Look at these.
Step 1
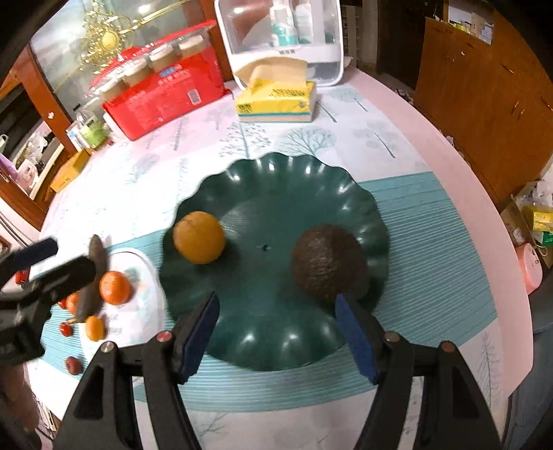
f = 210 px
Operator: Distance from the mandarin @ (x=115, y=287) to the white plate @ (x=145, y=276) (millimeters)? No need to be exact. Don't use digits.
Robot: Forty-four millimetres
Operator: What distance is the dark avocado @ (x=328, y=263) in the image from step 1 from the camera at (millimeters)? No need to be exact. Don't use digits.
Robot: One hundred fifty millimetres
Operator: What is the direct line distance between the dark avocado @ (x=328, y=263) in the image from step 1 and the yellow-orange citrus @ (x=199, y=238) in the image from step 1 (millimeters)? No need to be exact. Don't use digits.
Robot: One hundred sixteen millimetres
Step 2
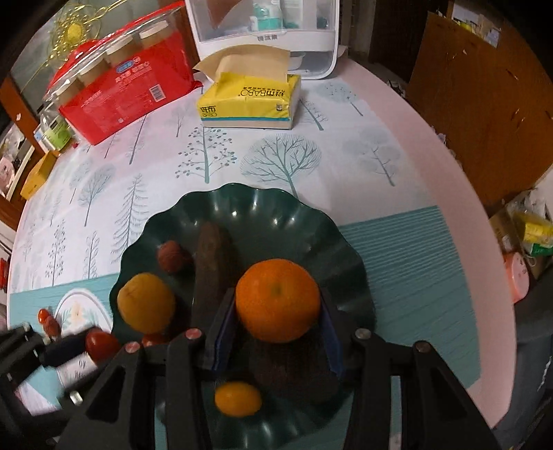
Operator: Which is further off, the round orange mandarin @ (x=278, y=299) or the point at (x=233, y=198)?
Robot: The point at (x=233, y=198)
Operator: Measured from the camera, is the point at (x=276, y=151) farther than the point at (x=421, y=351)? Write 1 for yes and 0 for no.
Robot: 1
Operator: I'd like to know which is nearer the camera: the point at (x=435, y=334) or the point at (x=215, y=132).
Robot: The point at (x=435, y=334)
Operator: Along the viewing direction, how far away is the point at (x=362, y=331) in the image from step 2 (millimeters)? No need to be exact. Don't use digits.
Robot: Seventy-eight millimetres
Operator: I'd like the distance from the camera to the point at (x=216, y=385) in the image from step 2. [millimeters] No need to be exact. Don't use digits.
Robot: One hundred thirty-seven millimetres
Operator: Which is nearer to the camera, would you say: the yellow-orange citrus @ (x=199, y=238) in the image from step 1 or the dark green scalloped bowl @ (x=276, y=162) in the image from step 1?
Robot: The yellow-orange citrus
